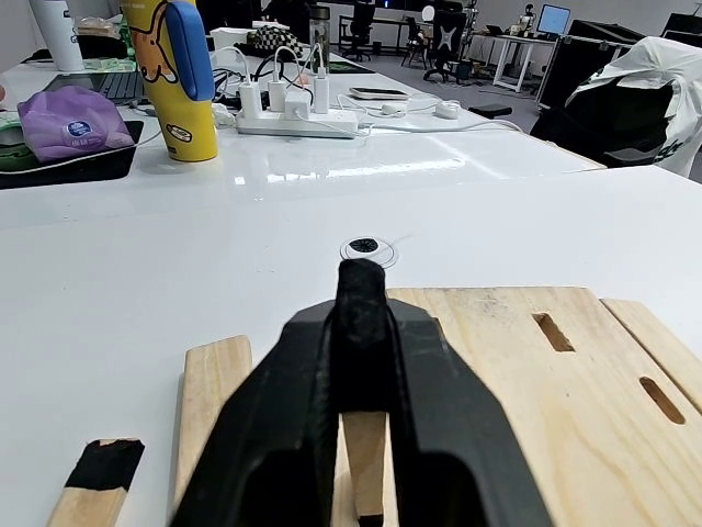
[request] which one closer to camera, the spot at (11,237) or the spot at (547,403)?
[reply] the spot at (547,403)
[request] How far is the spot at (188,191) from where the picture was taken? No need to be exact.
[reply] 0.41 meters
[request] How far is the spot at (296,318) from where the picture was taken? No need to be exact.
[reply] 0.08 meters
[request] What's the distance from my viewpoint to the spot at (246,220)? No need to be exact.
[reply] 0.36 meters
[request] Give the depth of the spot at (106,167) relative to the camera. No need to be exact.
[reply] 0.45 meters
[request] What's the range from the camera to the spot at (174,369)? No need to be exact.
[reply] 0.21 meters
[request] Please compute the straight-line distance between the spot at (106,167) and the spot at (547,403). No need to be exact.
[reply] 0.57 meters
